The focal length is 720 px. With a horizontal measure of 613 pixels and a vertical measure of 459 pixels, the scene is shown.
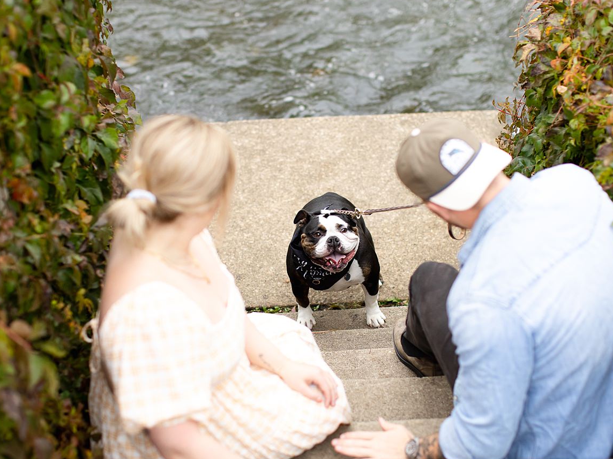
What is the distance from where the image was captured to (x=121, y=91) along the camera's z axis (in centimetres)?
351

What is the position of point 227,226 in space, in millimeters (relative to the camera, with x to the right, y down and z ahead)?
(-569, -21, 5202)

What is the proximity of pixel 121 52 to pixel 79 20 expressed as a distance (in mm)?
5904

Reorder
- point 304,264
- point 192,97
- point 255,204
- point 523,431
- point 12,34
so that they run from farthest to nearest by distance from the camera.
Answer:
point 192,97, point 255,204, point 304,264, point 523,431, point 12,34

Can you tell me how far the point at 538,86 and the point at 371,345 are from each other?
5.45 feet

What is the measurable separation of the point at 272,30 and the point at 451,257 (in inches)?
187

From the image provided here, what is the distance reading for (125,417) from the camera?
2.00 metres

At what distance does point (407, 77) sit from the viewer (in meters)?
7.90

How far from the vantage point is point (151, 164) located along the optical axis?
206cm

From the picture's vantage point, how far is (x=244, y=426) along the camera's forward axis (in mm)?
2420

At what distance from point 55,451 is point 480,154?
1608mm

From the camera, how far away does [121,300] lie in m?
2.03

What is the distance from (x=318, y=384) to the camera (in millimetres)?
2683

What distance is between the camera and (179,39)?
8.49 metres

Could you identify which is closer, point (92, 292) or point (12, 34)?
point (12, 34)

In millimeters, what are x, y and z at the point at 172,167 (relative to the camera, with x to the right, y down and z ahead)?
(-378, -176, 2032)

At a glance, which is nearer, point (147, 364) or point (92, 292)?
point (147, 364)

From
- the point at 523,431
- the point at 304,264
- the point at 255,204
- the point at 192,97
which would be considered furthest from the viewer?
the point at 192,97

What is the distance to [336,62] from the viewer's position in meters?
8.08

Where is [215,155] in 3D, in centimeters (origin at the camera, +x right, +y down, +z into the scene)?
(-26, -21, 206)

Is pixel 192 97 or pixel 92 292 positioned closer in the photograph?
pixel 92 292

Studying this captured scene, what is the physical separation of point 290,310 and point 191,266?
2.54 metres

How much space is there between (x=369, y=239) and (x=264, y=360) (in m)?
1.93
